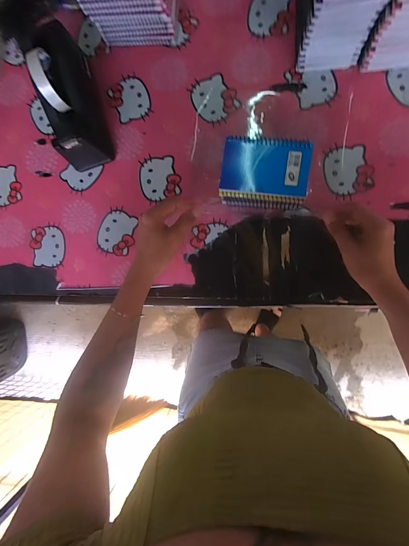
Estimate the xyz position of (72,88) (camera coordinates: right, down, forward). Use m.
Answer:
(-0.211, -0.294, 0.453)

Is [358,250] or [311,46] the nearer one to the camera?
[358,250]

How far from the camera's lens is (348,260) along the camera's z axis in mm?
372

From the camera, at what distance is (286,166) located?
0.427 metres

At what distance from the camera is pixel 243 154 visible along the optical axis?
0.437 m

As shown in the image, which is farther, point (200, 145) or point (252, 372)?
point (200, 145)

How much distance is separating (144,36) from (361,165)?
0.438 m

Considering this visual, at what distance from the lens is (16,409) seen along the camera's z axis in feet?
4.023

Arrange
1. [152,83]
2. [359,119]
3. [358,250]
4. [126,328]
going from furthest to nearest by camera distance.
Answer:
[152,83], [359,119], [126,328], [358,250]

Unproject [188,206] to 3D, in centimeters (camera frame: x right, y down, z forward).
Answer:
(-2.4, -9.6, 41.3)

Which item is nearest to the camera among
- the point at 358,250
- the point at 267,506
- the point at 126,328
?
the point at 267,506

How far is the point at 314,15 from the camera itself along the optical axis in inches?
14.77

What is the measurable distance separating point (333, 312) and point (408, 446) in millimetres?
549

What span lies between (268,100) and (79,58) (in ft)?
1.103

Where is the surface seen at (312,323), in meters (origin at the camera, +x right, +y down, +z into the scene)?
(0.505, 0.238, 1.329)

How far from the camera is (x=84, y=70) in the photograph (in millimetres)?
495

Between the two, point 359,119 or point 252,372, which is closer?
point 252,372

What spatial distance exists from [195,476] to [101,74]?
2.123 ft

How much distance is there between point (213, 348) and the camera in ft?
2.128

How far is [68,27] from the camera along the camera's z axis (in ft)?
1.767

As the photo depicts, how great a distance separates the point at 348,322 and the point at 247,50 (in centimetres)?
118.1

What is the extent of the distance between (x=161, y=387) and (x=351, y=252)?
1.302m

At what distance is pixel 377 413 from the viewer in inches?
49.64
